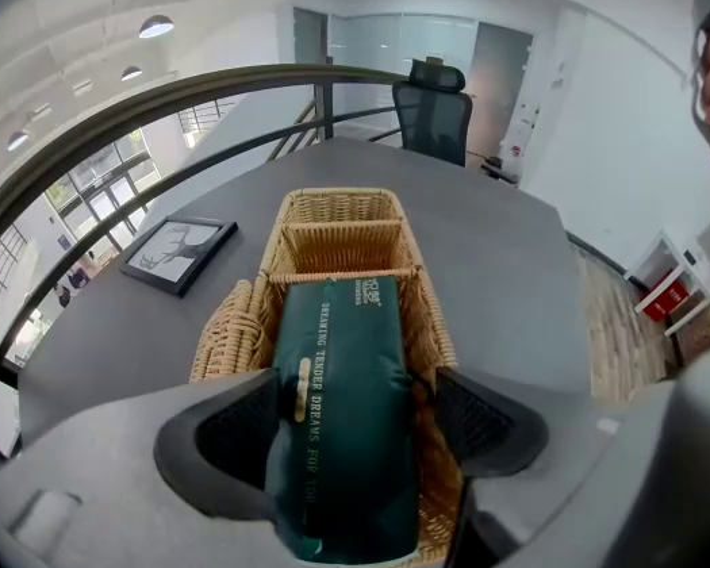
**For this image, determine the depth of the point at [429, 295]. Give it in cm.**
13.8 cm.

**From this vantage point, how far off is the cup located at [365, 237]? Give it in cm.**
This photo doesn't show any cup.

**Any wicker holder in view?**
Yep.

